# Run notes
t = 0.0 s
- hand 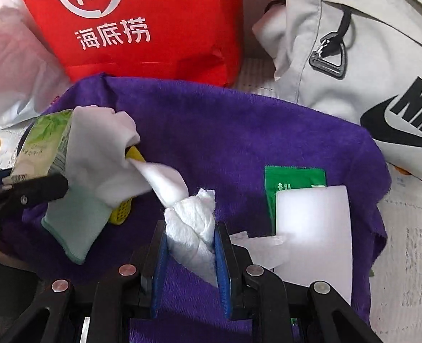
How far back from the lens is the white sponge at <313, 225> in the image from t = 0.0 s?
0.123 metres
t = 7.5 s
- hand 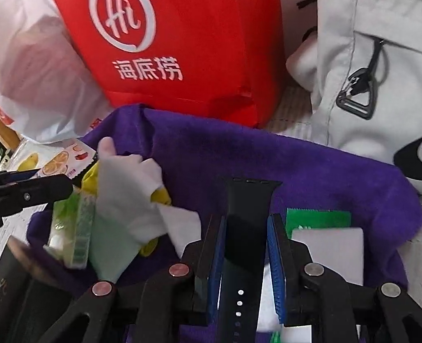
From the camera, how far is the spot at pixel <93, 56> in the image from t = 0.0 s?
0.203 metres
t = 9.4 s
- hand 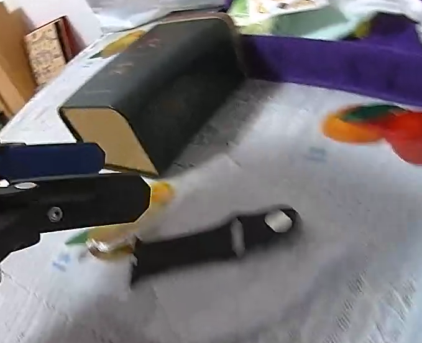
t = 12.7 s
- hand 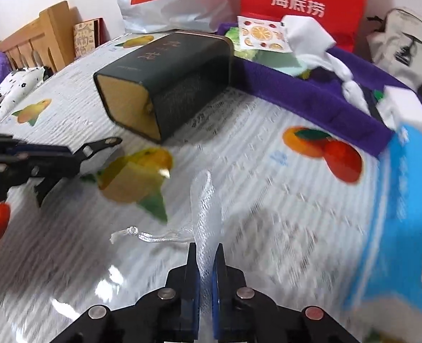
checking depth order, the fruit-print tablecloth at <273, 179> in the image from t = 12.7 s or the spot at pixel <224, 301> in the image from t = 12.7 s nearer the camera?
the spot at pixel <224, 301> in the image from t = 12.7 s
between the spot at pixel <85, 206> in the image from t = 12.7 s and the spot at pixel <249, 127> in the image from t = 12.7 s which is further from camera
the spot at pixel <249, 127> in the image from t = 12.7 s
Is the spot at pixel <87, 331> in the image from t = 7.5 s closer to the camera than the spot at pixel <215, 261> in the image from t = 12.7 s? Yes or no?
yes
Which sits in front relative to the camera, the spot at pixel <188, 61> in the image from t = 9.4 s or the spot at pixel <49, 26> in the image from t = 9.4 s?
the spot at pixel <188, 61> in the image from t = 9.4 s
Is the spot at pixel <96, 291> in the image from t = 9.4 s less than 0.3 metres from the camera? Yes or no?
yes
